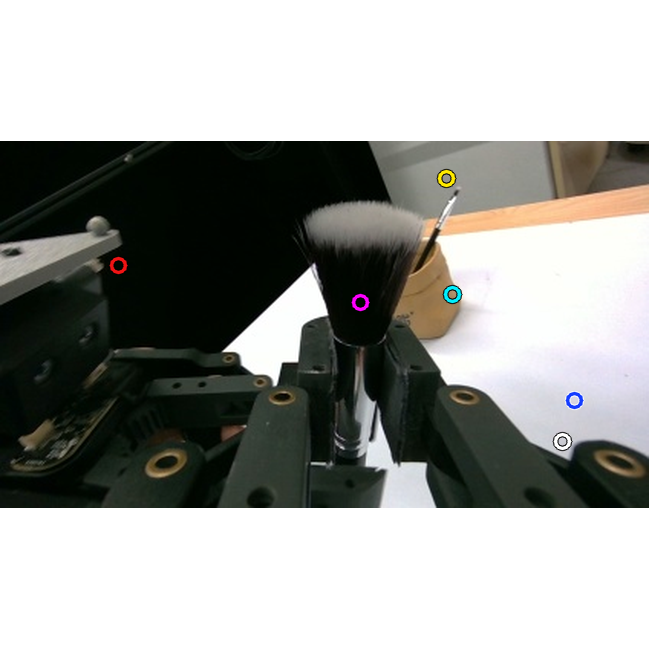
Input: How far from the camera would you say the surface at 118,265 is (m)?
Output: 0.890 m
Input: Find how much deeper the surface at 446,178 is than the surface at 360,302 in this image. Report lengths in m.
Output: 1.338 m
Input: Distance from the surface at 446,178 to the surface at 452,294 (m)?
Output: 1.312 m
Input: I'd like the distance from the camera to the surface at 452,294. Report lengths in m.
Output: 0.316 m
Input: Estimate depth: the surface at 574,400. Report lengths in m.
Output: 0.217 m
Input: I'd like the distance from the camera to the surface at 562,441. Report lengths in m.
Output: 0.202 m
